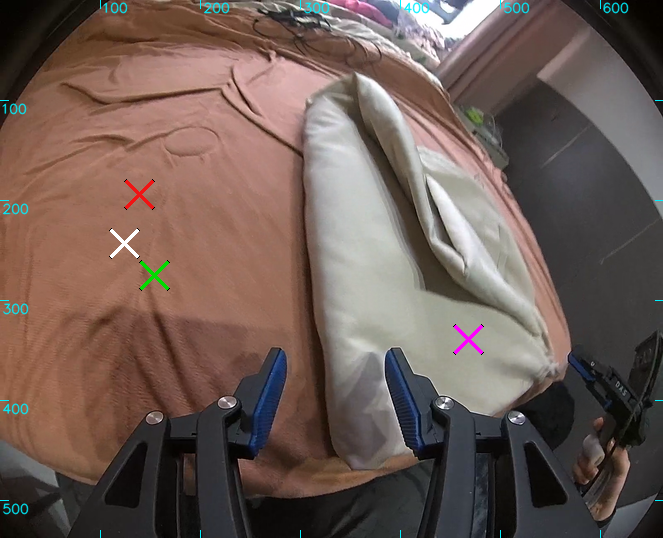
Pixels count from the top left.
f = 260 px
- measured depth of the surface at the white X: 13.2 centimetres
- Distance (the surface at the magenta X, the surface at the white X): 27.1 centimetres
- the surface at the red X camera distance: 15.0 centimetres
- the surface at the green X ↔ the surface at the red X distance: 7.8 centimetres
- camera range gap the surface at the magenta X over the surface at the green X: 4.9 centimetres
